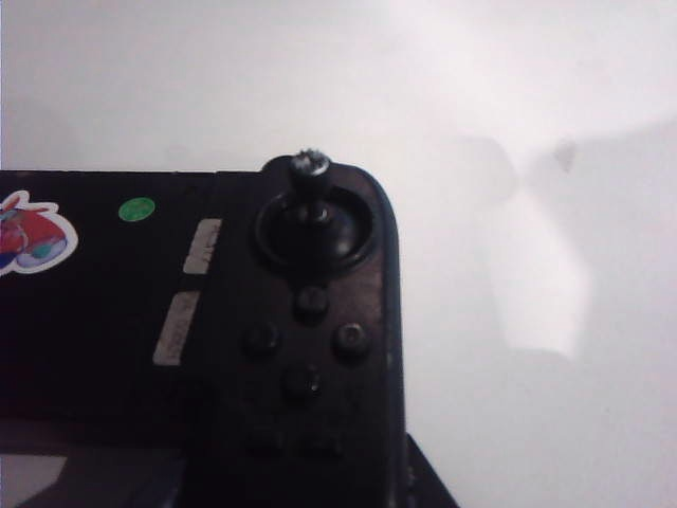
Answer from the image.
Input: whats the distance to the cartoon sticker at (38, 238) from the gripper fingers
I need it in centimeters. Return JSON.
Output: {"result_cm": 9.3}
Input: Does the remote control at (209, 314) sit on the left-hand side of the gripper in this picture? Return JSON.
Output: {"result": true}
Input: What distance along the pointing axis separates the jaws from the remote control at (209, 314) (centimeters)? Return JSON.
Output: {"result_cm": 2.1}
